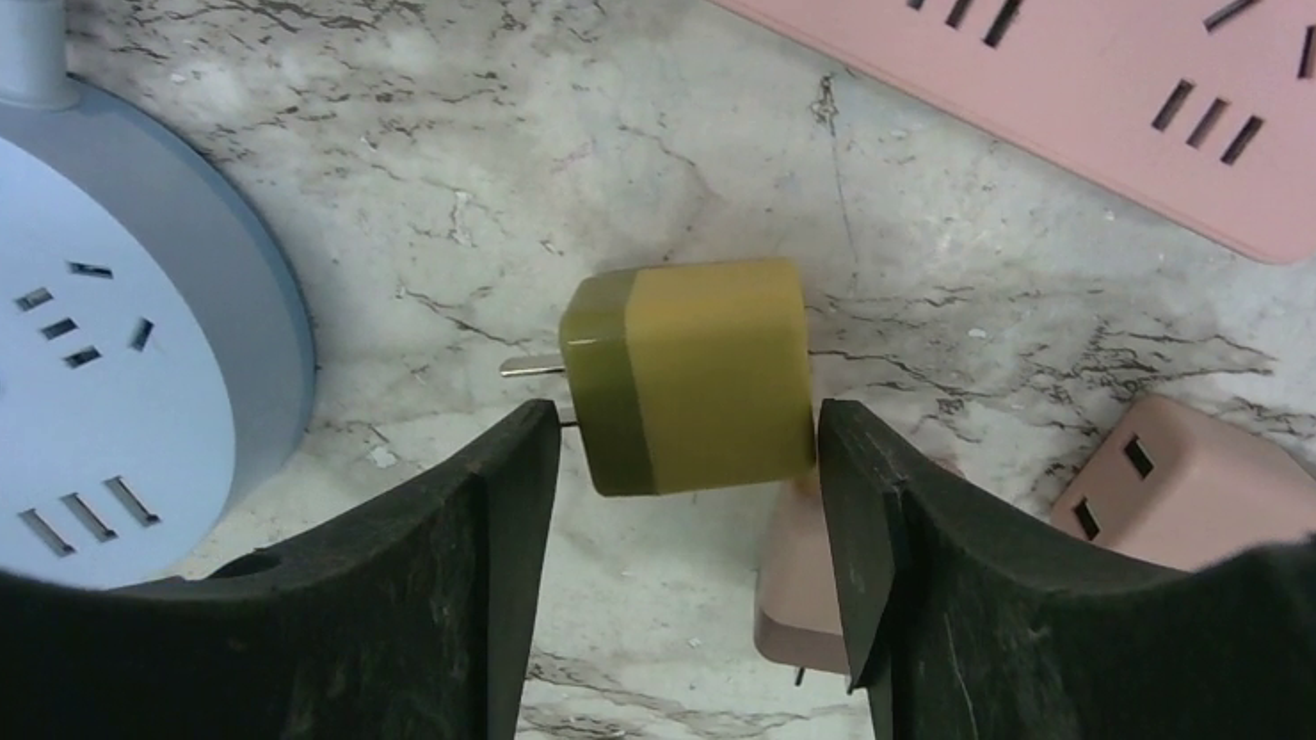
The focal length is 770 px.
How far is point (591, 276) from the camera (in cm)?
16.1
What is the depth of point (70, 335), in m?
0.14
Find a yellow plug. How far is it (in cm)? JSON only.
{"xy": [680, 358], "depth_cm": 13.7}
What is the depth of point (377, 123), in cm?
15.0
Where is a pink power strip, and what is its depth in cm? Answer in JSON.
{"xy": [1162, 29], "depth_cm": 11.0}
